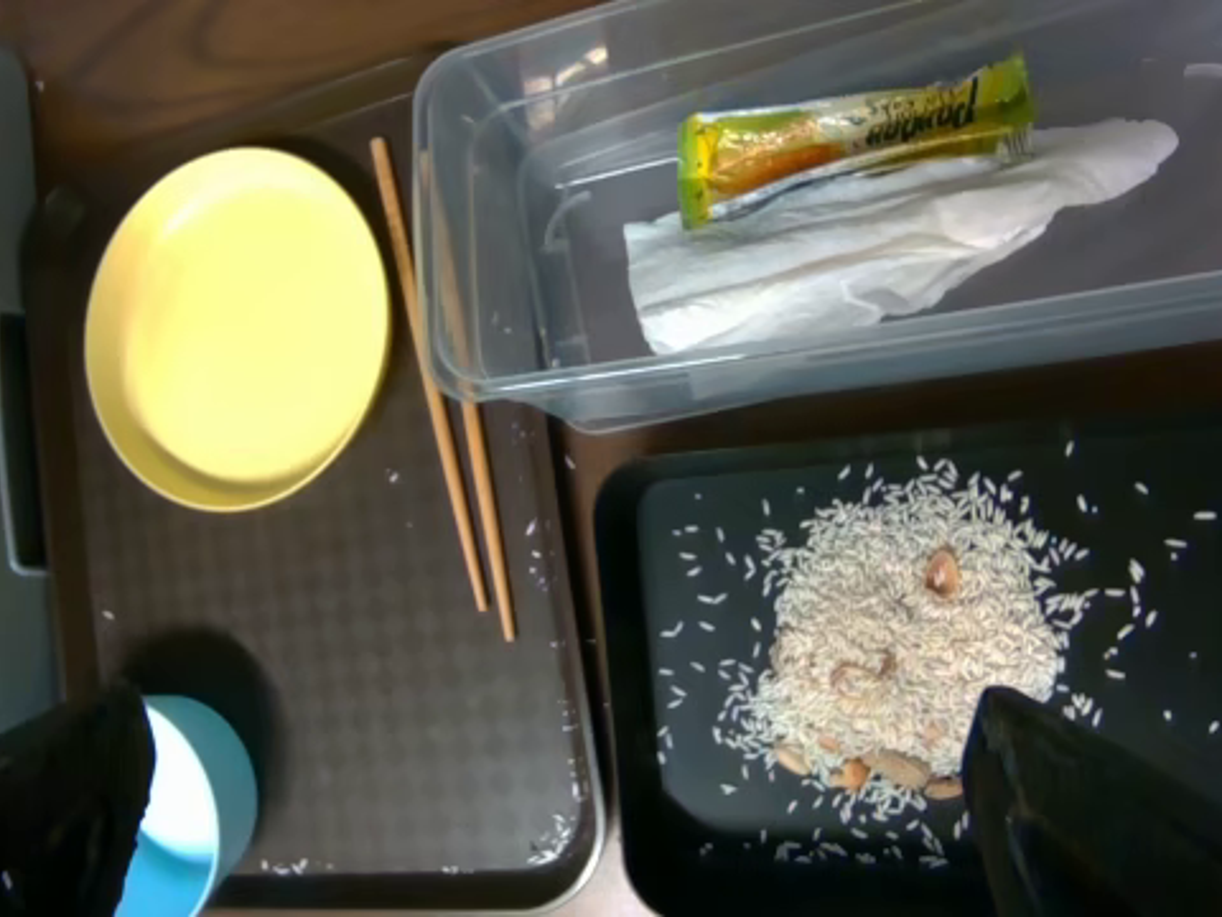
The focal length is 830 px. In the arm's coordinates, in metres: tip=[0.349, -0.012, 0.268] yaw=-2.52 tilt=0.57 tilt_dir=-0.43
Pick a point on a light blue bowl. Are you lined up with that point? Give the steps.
Light blue bowl: pixel (184, 867)
Where the gripper would land: (743, 573)
Gap right in the picture ≈ -0.286 m
Gap up in the picture ≈ -0.164 m
Picture right, in the arm's axes = (cos(yaw), sin(yaw)) = (cos(-2.52), sin(-2.52)) = (-0.813, -0.582)
Picture up, in the arm's axes = (-sin(yaw), cos(yaw)) = (0.582, -0.813)
Move = gap right * picture right + gap up * picture up = -0.286 * (-0.813, -0.582) + (-0.164) * (0.582, -0.813) = (0.137, 0.300) m
Target = tip + move = (0.349, -0.012) + (0.137, 0.300) = (0.486, 0.288) m
Distance to move = sqrt(0.137^2 + 0.300^2) = 0.330 m
Lined up (within 0.02 m)? 0.330 >= 0.02, so no
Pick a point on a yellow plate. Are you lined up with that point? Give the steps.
Yellow plate: pixel (240, 309)
Where the gripper would land: (743, 573)
Gap right in the picture ≈ -0.261 m
Gap up in the picture ≈ 0.130 m
Picture right, in the arm's axes = (cos(yaw), sin(yaw)) = (cos(-2.52), sin(-2.52)) = (-0.813, -0.582)
Picture up, in the arm's axes = (-sin(yaw), cos(yaw)) = (0.582, -0.813)
Move = gap right * picture right + gap up * picture up = -0.261 * (-0.813, -0.582) + 0.130 * (0.582, -0.813) = (0.288, 0.046) m
Target = tip + move = (0.349, -0.012) + (0.288, 0.046) = (0.637, 0.034) m
Distance to move = sqrt(0.288^2 + 0.046^2) = 0.292 m
Lined up (within 0.02 m)? 0.292 >= 0.02, so no
